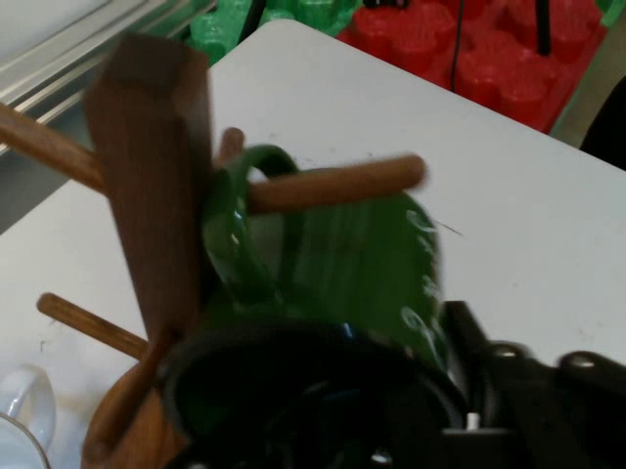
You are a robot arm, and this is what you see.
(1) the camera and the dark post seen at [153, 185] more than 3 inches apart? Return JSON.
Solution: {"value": true}
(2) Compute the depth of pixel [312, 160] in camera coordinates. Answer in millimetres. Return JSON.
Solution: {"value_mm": 548}
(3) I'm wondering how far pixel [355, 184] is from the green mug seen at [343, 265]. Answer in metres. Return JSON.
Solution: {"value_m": 0.028}
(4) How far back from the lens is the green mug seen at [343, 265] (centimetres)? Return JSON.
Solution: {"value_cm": 16.8}
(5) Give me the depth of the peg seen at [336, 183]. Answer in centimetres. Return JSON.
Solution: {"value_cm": 15.2}
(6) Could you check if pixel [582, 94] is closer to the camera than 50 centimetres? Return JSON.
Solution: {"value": false}
